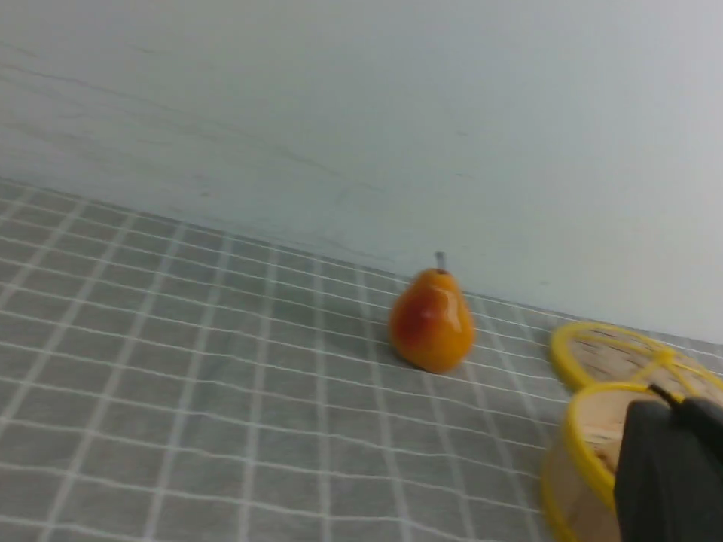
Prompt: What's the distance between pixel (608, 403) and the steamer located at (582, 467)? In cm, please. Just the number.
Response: 12.9

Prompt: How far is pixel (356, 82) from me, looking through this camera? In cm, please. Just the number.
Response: 67.9

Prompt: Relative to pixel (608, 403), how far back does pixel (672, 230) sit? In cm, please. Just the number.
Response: 23.1

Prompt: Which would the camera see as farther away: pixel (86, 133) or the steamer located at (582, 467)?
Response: pixel (86, 133)

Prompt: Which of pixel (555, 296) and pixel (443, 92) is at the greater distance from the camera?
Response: pixel (555, 296)

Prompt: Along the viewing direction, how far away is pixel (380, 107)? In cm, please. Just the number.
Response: 69.4

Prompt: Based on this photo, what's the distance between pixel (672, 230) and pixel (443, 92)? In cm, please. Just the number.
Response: 32.7

